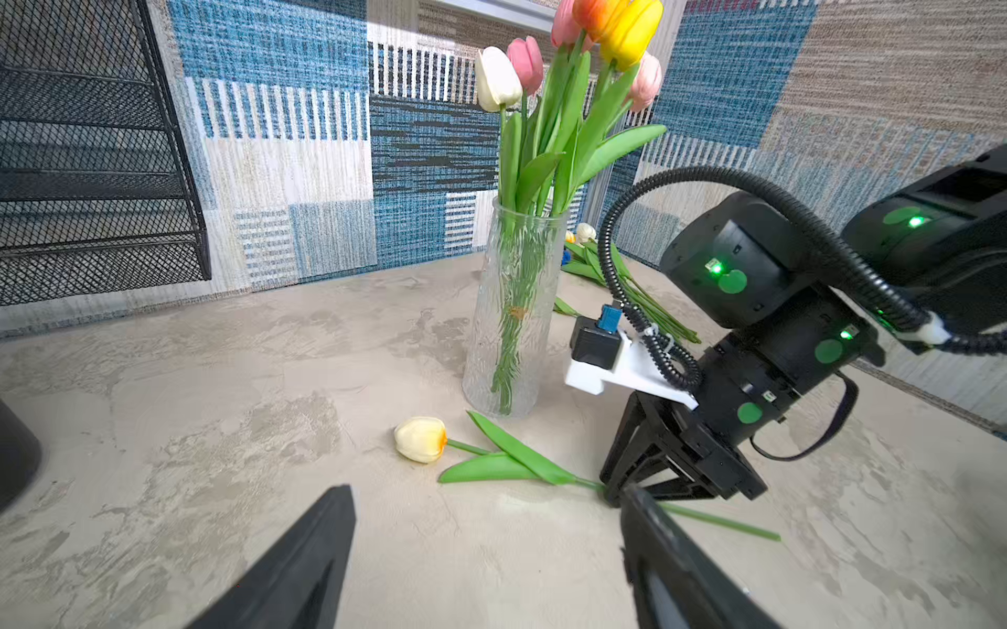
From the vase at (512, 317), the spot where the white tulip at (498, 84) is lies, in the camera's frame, 1 cm to the left, 17 cm up and 5 cm back.
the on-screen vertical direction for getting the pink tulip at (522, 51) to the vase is down
